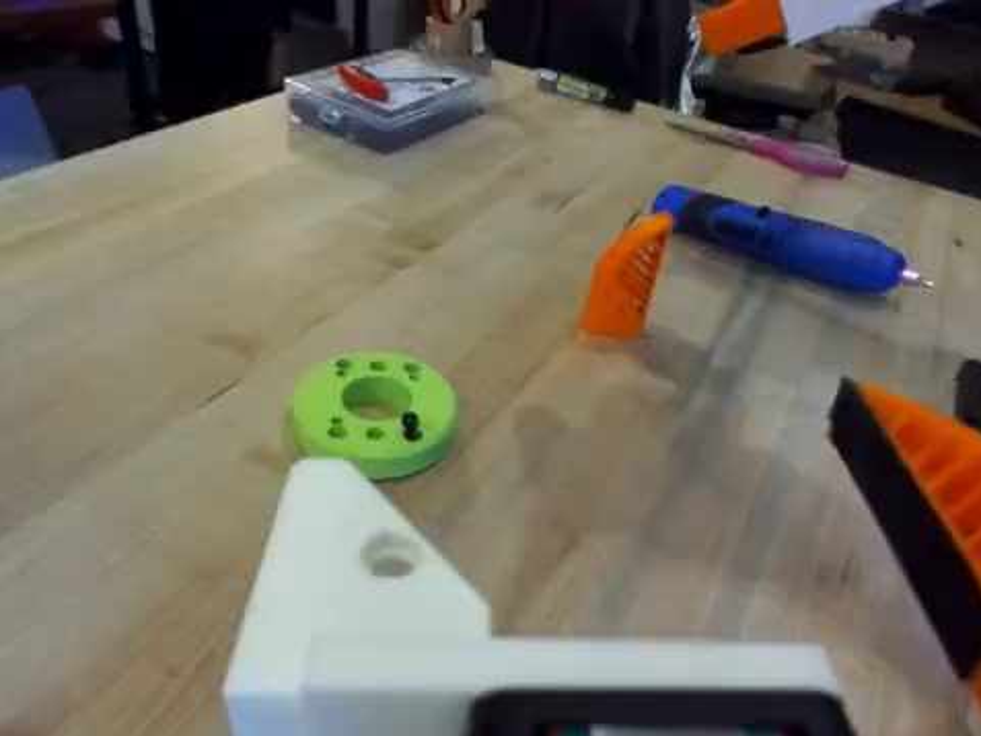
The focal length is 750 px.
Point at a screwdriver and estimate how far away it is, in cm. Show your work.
Position in the image: (842, 258)
Endpoints: (652, 205), (933, 285)
Apparent size = √((933 - 652)² + (285 - 205)²) = 292 px
Real size ≈ 24.9 cm
Depth = focal length × real size / apparent size = 750 × 24.9 / 292 = 64.0 cm
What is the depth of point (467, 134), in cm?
79.3
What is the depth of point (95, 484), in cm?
36.1
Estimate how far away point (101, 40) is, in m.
3.490
